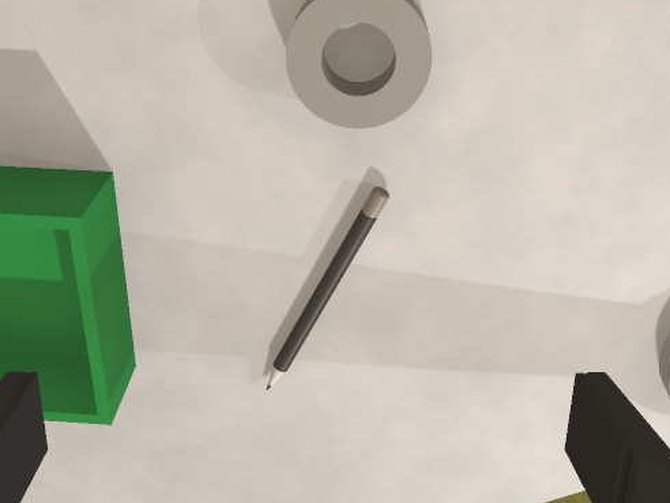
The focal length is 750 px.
> what's the real distance the pen located at (x=330, y=281) to the spot at pixel (x=323, y=413)
In cm, please. Round it.
10 centimeters
> What depth would a depth sensor at the camera report for the spot at pixel (x=465, y=44)? In cm, please. Round it.
33 centimeters
> Please report the distance between the lens and the pen located at (x=330, y=281). In cm, please. Round it.
39 centimeters
